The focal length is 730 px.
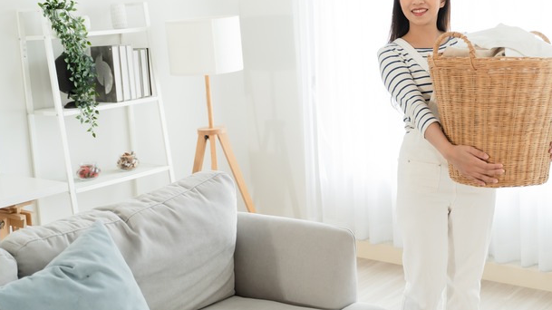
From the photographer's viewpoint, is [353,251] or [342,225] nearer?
[353,251]

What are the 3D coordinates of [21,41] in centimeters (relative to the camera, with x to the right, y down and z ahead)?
(-118, -53, 340)

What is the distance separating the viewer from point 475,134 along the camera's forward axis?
6.83ft

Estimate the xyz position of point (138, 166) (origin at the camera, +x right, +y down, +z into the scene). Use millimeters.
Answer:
(-719, 59, 3831)

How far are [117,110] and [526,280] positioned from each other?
226 centimetres

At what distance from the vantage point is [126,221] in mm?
2176

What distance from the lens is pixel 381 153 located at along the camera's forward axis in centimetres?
391

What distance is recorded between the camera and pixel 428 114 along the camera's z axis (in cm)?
222

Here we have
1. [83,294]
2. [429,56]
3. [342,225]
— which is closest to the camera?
[83,294]

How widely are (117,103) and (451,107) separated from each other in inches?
76.5

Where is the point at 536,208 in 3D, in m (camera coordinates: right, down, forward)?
(1.23, 0.25, 3.41)

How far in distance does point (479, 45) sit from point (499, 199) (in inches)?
65.0

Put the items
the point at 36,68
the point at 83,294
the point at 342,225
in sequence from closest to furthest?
the point at 83,294, the point at 36,68, the point at 342,225

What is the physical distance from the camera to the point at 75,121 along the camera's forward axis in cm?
370

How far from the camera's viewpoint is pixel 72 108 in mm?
3490

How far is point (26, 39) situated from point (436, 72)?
2.10 metres

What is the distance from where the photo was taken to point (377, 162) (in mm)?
3926

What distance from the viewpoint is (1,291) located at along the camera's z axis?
171 centimetres

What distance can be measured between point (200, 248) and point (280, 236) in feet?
0.89

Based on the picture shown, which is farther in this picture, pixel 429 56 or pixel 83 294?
pixel 429 56

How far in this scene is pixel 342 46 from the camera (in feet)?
13.0

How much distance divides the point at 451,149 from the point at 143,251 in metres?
0.94

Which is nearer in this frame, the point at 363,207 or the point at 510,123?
the point at 510,123
